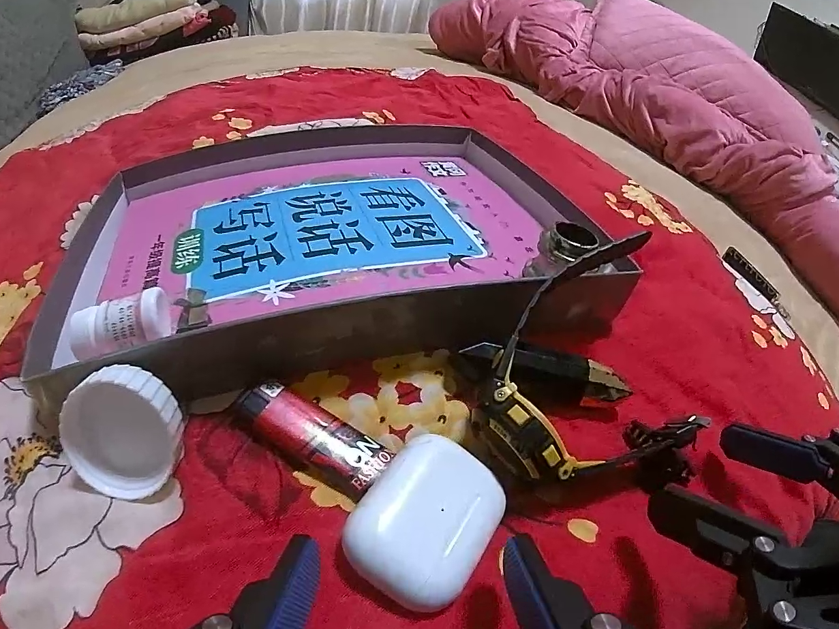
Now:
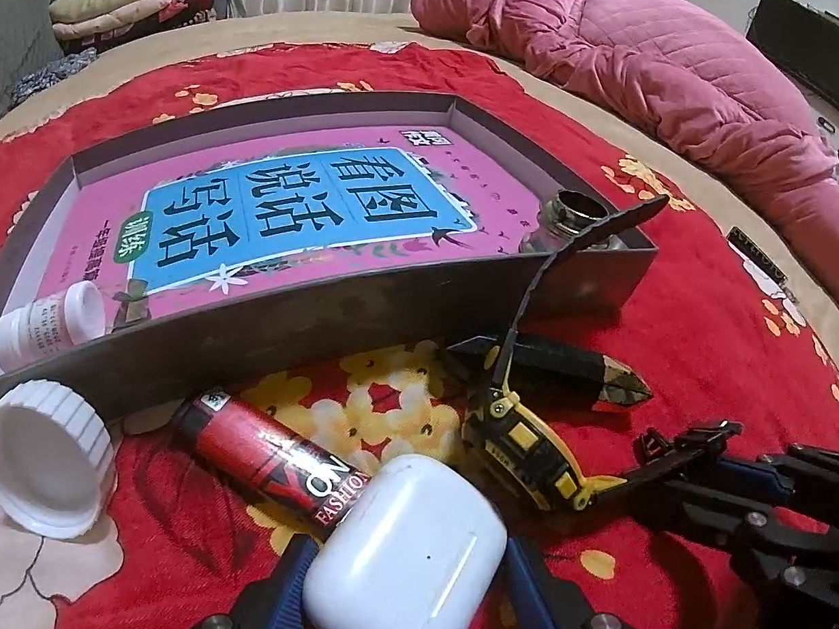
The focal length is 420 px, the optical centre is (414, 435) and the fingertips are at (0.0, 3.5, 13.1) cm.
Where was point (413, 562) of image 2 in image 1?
[430, 513]
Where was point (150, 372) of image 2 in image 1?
[213, 366]
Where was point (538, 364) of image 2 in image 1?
[534, 366]
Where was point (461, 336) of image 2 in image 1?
[471, 342]
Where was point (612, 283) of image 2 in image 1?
[602, 302]
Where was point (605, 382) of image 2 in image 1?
[590, 381]
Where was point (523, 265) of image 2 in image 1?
[525, 287]
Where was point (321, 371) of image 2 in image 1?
[356, 371]
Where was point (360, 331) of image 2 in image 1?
[389, 340]
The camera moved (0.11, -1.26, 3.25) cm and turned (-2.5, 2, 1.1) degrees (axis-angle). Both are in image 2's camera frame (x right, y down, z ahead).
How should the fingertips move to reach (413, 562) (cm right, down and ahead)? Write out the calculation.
In image 1: (430, 513)
Lens distortion: small
Corrected for the turn = (430, 513) rotated by (2.5, -2, -1.1) degrees = (417, 494)
Shift in y = 494 - 562 = -68 px
Pixels from centre = 494 - 435 = 59 px
Depth = (focal length × move down - pixels from centre × move ahead) / shift = (420 × (-1.26) - 59 × 3.25) / (-68) = (-529.2 - 191.75) / (-68) = -720.95 / (-68) = 10.6 cm
Right of the camera = (x - centre x) × depth / focal length = (413 - 414) × 10.6 / 420 = 0.0 cm
Down from the camera = (y - centre y) × depth / focal length = (562 - 435) × 10.6 / 420 = 3.2 cm
Offset = (right, down, depth) - fingertips = (0.0, 3.2, 10.6) - (0.0, 3.5, 13.1) = (0.0, -0.3, -2.5) cm
Between the fingers? yes
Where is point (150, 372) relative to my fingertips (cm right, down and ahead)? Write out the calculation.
In image 1: (213, 366)
Lens distortion: too large to triangulate
Depth ≈ 11.2 cm
Right of the camera ≈ -8.3 cm
Down from the camera ≈ -2.0 cm
Offset = (right, down, depth) - fingertips = (-8.3, -2.0, 11.2) - (0.0, 3.5, 13.1) = (-8.3, -5.5, -1.9) cm
Between the fingers? no
